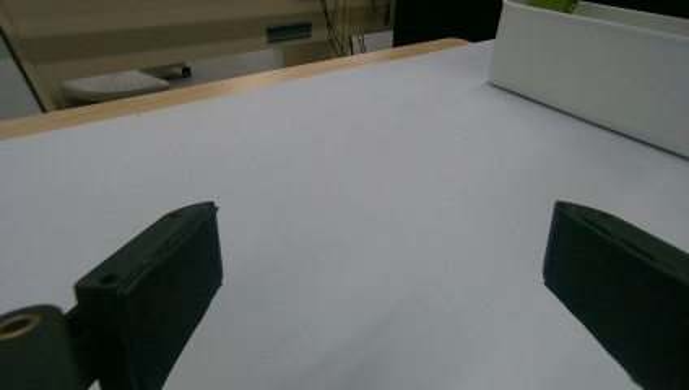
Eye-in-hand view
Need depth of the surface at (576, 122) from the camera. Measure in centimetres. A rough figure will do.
37 centimetres
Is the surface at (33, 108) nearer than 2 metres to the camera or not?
yep
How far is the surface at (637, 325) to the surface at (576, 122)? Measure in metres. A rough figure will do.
0.37 metres
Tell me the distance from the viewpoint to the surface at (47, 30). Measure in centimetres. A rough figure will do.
105 centimetres
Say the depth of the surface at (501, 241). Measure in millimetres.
228 millimetres
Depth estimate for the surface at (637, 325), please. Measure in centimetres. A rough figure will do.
7 centimetres
